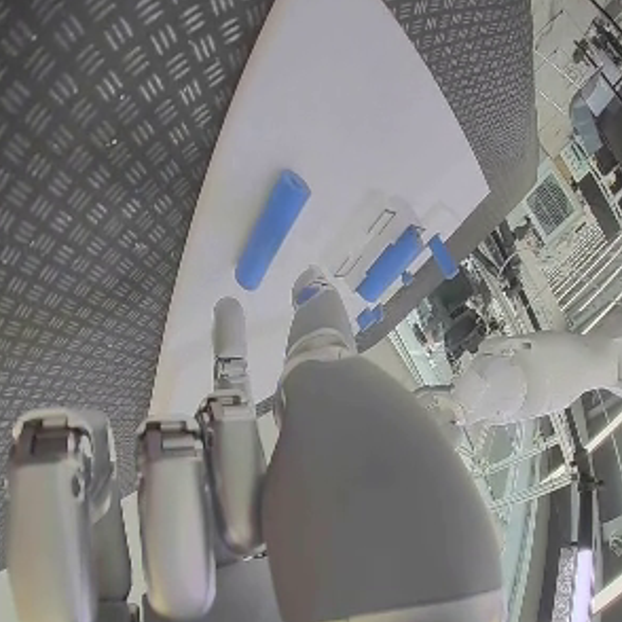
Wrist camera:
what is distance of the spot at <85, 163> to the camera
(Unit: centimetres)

About 6.7 centimetres

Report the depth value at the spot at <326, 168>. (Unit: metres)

About 0.138 metres

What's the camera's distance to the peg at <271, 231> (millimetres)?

About 123 millimetres

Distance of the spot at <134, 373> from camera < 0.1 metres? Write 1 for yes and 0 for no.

0

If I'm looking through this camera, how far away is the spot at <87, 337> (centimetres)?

About 11.0 centimetres

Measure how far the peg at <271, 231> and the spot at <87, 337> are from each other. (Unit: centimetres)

About 9.6 centimetres

